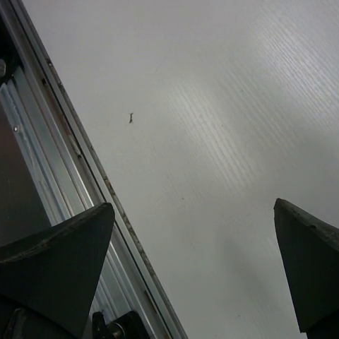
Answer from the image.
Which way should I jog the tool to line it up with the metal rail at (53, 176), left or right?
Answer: Left.
